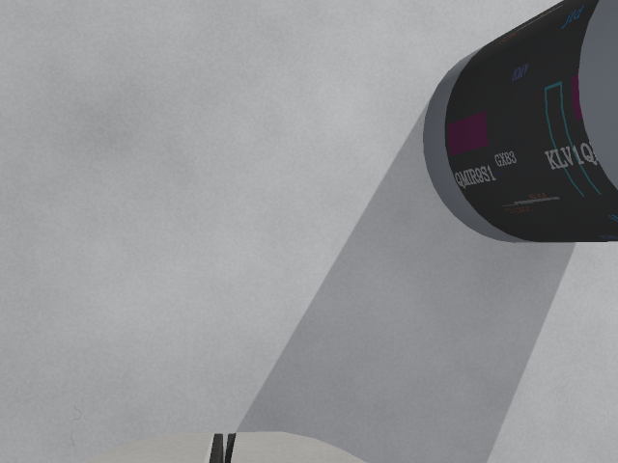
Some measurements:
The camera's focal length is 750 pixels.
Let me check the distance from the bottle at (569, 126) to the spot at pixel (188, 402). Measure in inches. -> roughly 4.6 in
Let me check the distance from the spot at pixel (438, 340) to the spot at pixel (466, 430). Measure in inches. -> roughly 1.1 in
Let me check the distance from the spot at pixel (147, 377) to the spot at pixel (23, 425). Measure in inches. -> roughly 1.3 in
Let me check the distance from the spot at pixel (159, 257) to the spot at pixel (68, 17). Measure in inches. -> roughly 2.6 in
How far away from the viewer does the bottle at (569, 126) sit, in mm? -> About 146 mm from the camera.
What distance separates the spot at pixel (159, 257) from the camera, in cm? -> Around 19.6 cm.
